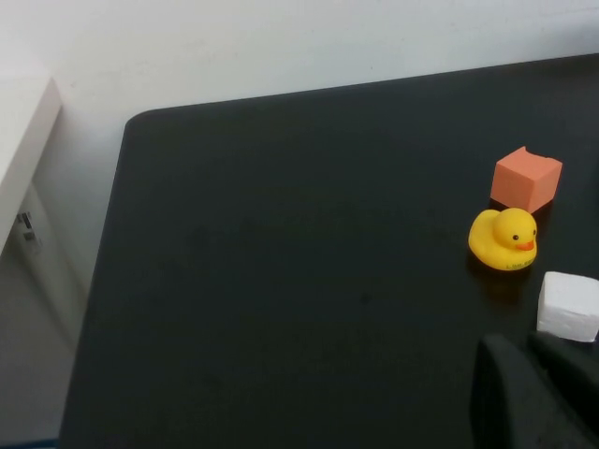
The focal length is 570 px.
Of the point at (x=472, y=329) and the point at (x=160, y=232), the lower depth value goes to the point at (x=472, y=329).
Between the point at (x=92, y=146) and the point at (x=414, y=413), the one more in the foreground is the point at (x=414, y=413).
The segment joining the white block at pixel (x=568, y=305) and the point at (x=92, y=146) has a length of 22 inches.
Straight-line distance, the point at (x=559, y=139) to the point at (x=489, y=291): 9 inches.
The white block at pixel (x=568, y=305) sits 14 inches from the camera.
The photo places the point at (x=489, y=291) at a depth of 16 inches.
